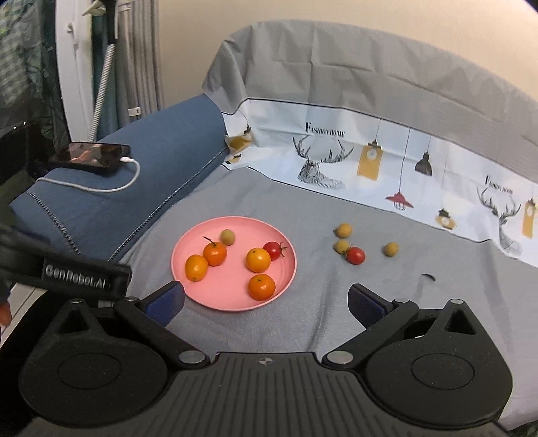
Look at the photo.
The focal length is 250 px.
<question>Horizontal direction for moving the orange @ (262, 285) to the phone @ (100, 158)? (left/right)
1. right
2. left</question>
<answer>2</answer>
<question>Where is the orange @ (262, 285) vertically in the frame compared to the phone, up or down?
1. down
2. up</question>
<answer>1</answer>
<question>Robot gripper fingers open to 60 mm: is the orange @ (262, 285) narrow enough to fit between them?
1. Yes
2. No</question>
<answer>1</answer>
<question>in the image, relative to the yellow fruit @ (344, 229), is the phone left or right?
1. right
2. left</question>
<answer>2</answer>
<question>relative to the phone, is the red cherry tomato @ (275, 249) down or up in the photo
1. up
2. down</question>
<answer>2</answer>
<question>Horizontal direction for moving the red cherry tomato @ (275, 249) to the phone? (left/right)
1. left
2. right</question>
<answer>1</answer>
